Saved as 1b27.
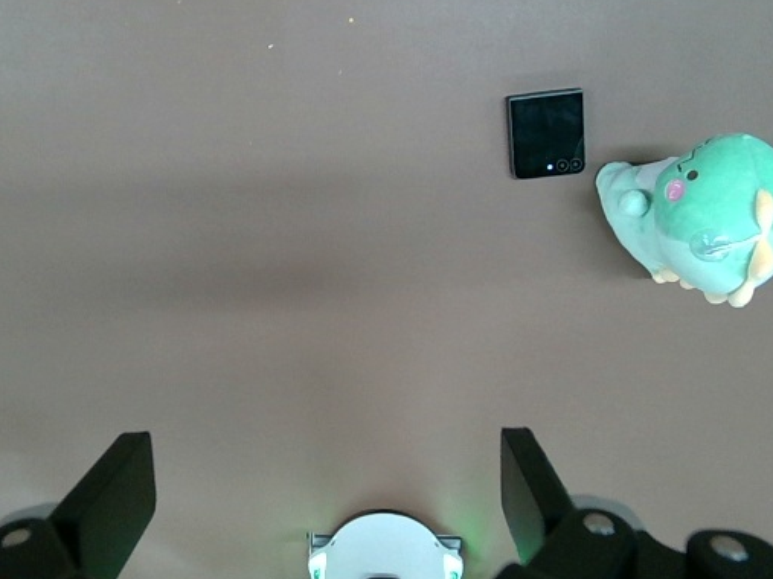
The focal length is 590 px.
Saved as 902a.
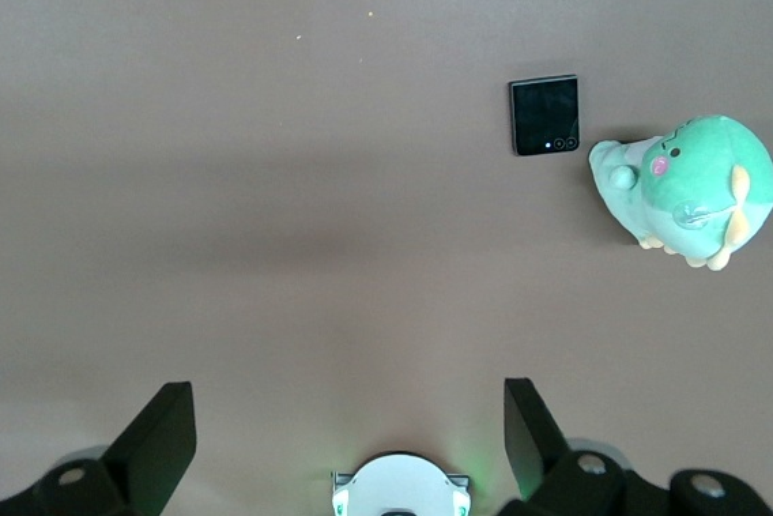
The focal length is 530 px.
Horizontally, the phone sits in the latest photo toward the right.
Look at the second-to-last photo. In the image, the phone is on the right.
